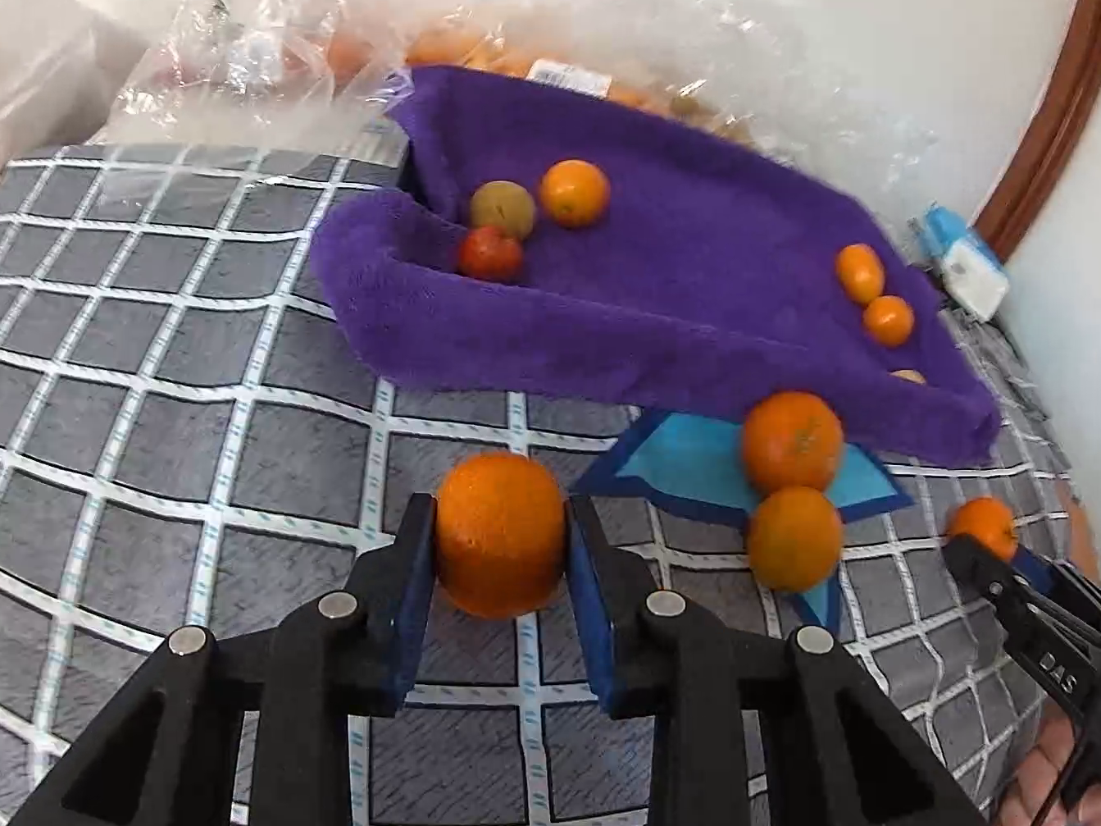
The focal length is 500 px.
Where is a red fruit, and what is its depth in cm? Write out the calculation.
Pixel: (490, 252)
Edges: (460, 246), (522, 262)
Apparent size = √((522 - 460)² + (262 - 246)²) = 64 px
Actual size ≈ 2.3 cm
Depth = focal length × actual size / apparent size = 500 × 2.3 / 64 = 18.0 cm
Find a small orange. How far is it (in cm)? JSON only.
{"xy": [574, 192], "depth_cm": 20.8}
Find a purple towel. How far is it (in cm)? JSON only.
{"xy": [670, 321], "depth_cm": 14.7}
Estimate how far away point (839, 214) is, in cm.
29.8
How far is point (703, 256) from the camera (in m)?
0.237
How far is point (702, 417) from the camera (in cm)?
17.4
